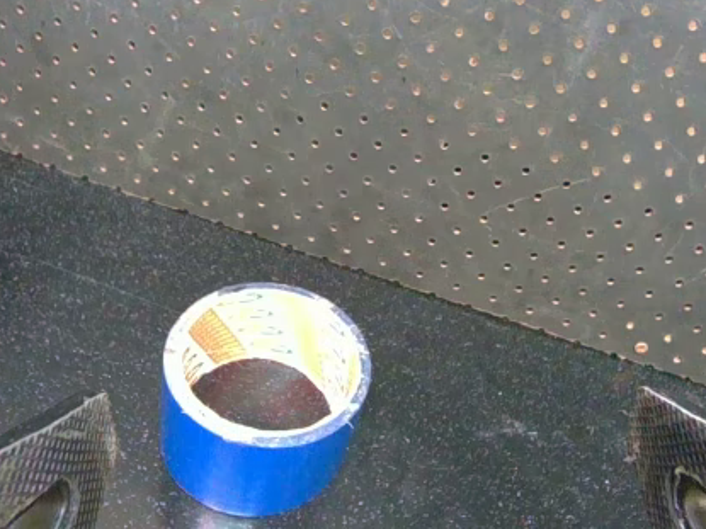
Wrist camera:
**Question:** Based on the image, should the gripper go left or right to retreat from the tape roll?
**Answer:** Right

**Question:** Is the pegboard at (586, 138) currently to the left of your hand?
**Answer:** No

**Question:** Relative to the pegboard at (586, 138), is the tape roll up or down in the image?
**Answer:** Down

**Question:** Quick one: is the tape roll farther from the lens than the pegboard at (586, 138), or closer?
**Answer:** Closer

